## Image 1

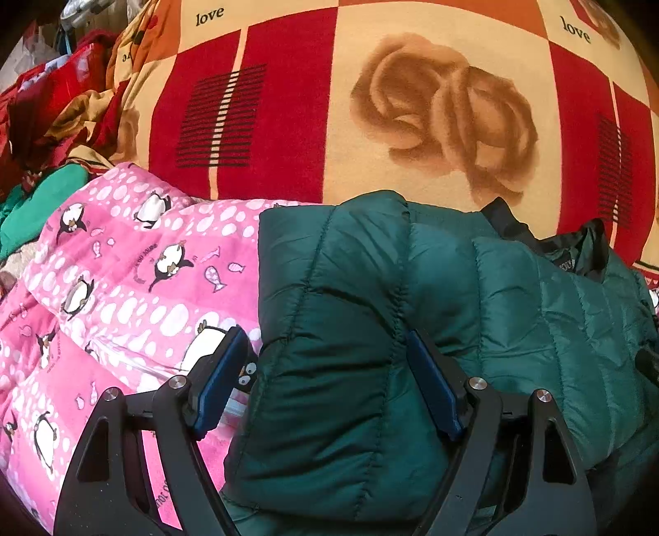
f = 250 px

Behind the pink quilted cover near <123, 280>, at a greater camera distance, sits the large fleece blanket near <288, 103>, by 48 millimetres.
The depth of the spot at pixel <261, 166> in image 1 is 251 millimetres.
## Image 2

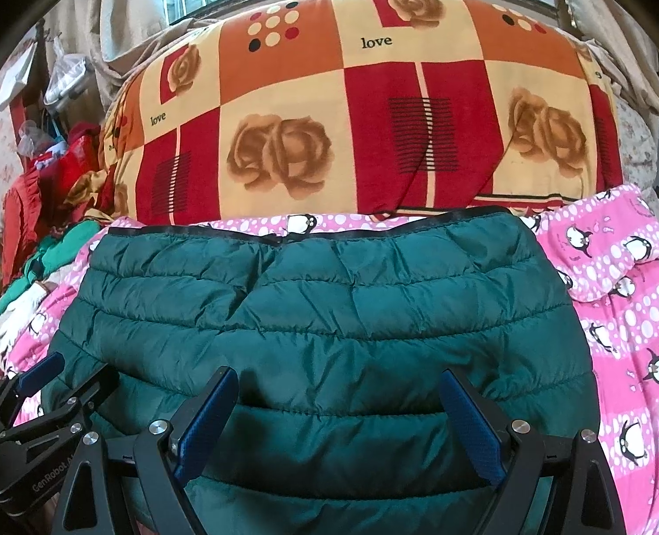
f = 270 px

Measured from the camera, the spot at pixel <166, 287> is 175 millimetres away.
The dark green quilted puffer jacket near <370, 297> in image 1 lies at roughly 114 millimetres from the camera.
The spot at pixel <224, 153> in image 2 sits 473 millimetres from the camera.
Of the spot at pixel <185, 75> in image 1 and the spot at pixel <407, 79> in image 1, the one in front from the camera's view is the spot at pixel <407, 79> in image 1.
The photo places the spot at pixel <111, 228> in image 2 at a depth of 243 millimetres.
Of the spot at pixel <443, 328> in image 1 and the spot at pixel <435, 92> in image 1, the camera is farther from the spot at pixel <435, 92> in image 1.
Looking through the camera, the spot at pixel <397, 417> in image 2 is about 109 millimetres away.
